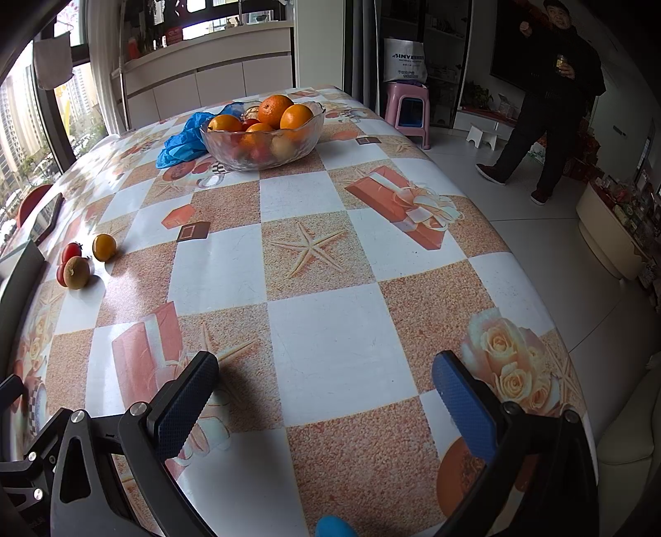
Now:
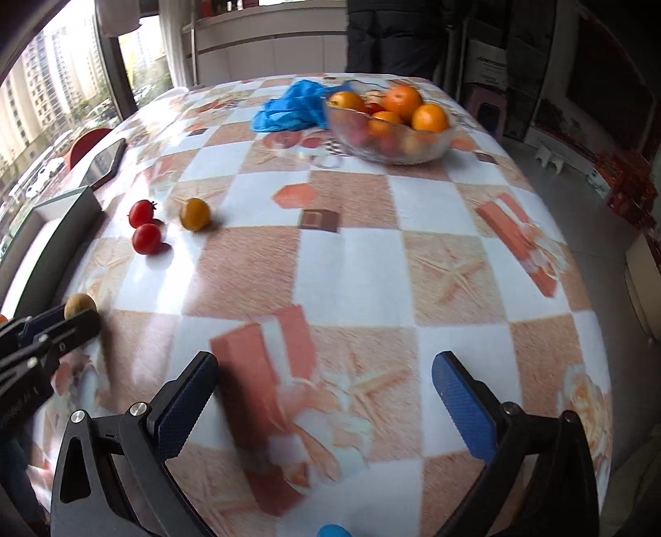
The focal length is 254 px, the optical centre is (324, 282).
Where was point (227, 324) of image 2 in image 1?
[123, 327]
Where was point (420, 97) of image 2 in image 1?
[290, 101]
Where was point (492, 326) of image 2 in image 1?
[355, 289]
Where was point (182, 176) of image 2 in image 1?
[101, 219]
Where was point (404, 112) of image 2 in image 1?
[273, 120]
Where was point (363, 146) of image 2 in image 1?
[235, 159]
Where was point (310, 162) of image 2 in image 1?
[196, 186]
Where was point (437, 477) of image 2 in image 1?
[306, 448]
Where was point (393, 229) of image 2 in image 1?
[255, 223]
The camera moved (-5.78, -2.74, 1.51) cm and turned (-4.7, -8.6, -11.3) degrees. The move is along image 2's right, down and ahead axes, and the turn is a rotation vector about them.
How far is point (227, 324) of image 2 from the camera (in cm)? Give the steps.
In image 1: (123, 327)
Lens distortion: too large to triangulate
Estimated depth ≈ 12.4 cm
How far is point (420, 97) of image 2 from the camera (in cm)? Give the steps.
In image 1: (290, 101)
Lens distortion: too large to triangulate
Estimated depth ≈ 17.7 cm
